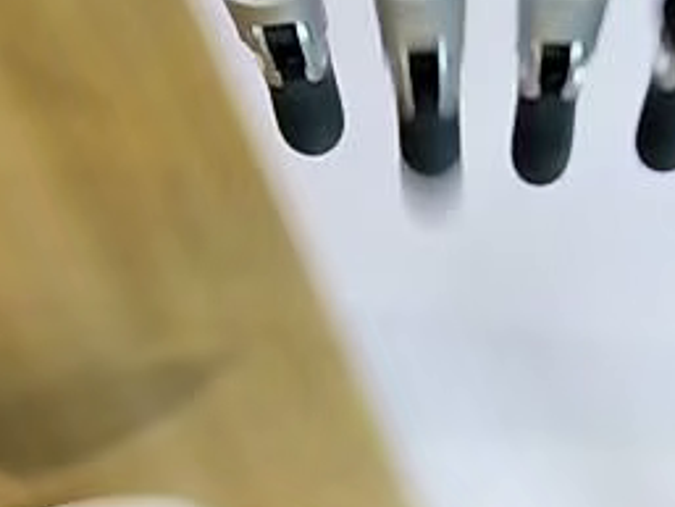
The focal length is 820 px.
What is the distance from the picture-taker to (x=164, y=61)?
12.6 centimetres

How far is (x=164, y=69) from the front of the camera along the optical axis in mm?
126

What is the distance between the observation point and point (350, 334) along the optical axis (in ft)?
0.69

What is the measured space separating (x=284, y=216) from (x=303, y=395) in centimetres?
2.9

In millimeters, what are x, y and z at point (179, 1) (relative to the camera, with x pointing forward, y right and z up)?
(126, -21, 35)

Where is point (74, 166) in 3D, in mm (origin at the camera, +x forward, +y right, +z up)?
(121, -33, 11)

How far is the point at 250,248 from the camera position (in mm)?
132

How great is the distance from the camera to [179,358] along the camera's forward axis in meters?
0.13

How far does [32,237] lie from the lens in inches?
4.74

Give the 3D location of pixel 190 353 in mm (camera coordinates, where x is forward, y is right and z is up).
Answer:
(130, -21, -15)

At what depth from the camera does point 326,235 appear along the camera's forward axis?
210 mm

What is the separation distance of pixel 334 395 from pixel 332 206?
77 millimetres

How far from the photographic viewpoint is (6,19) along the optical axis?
121 millimetres

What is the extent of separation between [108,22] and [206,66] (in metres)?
0.01

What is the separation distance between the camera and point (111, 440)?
126 mm
